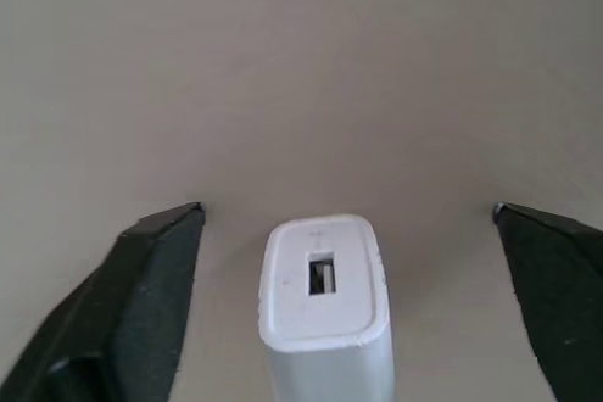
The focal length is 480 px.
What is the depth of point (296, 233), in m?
0.099
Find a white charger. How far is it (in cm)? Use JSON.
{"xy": [325, 336], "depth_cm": 8.0}
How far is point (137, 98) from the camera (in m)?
0.100
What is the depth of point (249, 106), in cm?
10.0
